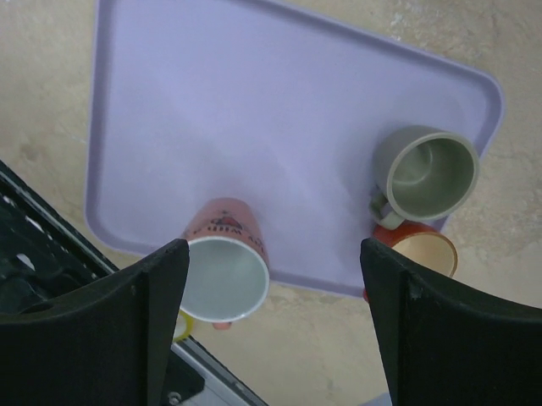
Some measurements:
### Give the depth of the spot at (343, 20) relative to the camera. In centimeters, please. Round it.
24 cm

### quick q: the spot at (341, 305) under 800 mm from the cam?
yep

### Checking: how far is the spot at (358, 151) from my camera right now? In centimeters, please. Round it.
28 cm

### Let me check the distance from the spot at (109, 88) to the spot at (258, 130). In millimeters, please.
115 mm

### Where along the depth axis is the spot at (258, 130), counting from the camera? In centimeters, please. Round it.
26 cm

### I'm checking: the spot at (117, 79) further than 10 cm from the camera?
yep

